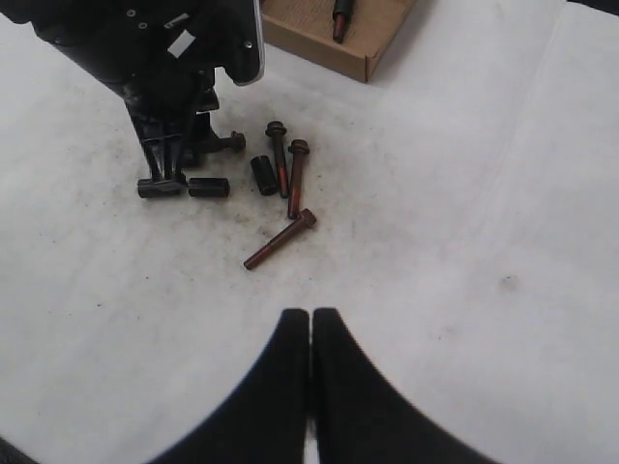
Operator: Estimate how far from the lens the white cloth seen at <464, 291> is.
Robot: 15.4 in.
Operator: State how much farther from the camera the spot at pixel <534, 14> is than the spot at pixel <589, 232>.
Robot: 3.2 in.
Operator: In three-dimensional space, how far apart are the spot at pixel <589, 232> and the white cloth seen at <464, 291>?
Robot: 4.6 in.
